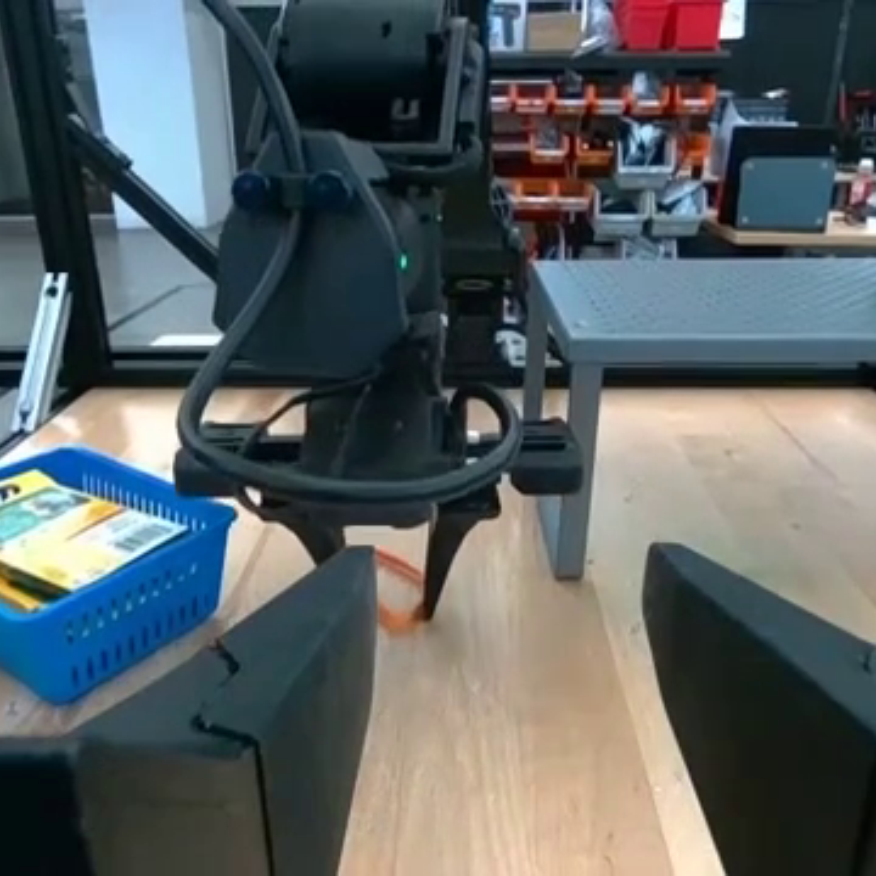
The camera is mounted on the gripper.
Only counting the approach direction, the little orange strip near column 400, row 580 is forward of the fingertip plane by 27.8 cm.
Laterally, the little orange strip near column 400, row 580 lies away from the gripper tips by 2.8 cm left.
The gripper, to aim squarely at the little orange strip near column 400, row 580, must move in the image down.
